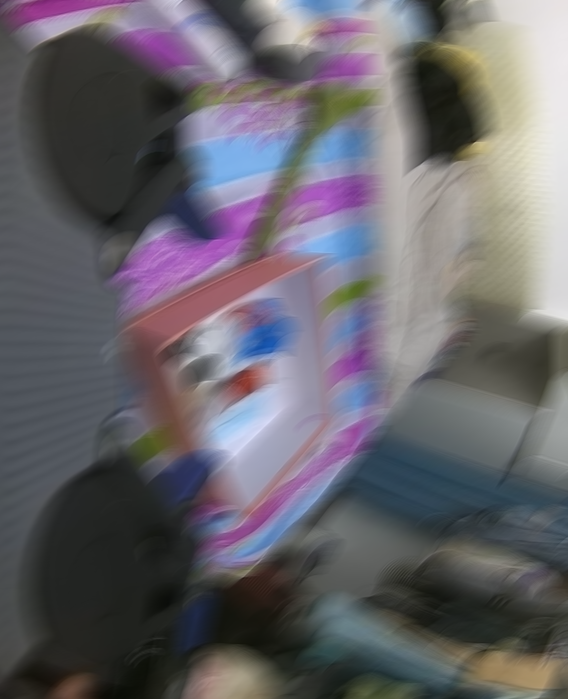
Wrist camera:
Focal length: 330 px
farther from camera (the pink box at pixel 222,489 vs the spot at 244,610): The spot at 244,610.
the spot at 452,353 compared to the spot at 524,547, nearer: The spot at 524,547.
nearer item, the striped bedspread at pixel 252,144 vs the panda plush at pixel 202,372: The panda plush.
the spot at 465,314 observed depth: 204.6 cm.
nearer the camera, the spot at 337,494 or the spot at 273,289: The spot at 273,289.
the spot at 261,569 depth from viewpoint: 155.8 cm.
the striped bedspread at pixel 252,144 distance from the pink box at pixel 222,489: 55.4 cm.
